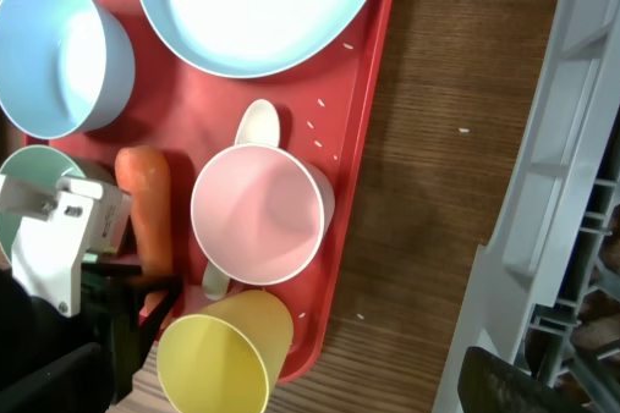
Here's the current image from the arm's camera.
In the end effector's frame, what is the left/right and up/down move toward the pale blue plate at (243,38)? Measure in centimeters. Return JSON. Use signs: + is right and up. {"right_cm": -2.9, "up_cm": 7.1}
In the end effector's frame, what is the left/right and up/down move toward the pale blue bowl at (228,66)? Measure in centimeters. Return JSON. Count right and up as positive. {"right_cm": -4.0, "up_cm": 5.3}
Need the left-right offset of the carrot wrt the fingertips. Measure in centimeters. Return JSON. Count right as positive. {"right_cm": -10.3}
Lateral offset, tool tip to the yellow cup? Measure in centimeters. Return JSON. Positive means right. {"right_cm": -4.4}
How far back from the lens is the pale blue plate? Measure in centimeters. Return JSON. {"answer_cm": 28.2}
